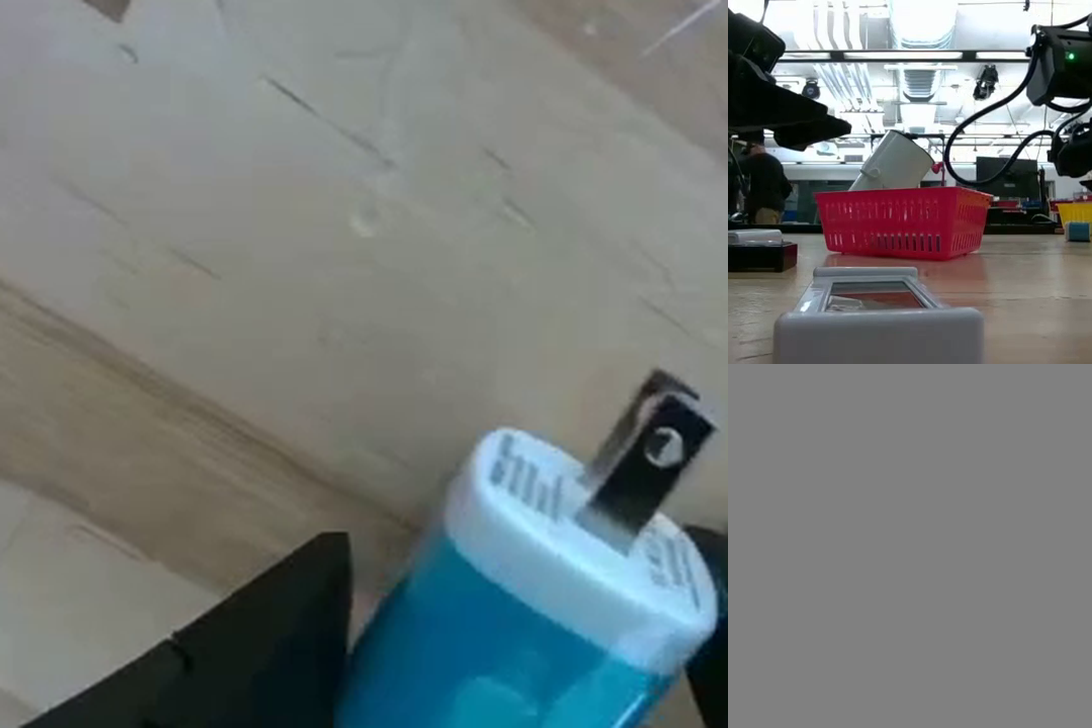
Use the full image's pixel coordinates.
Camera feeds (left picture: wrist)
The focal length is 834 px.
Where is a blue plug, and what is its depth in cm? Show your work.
Pixel: (520, 630)
Edges: (434, 526), (676, 676)
Size in pixels = √((676 − 434)² + (676 − 526)²) = 285 px
True size ≈ 2.8 cm
Depth = focal length × true size / size in pixels = 834 × 2.8 / 285 = 8.2 cm
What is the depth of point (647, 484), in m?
0.082
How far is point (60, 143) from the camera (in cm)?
9.3
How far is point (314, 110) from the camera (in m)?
0.091
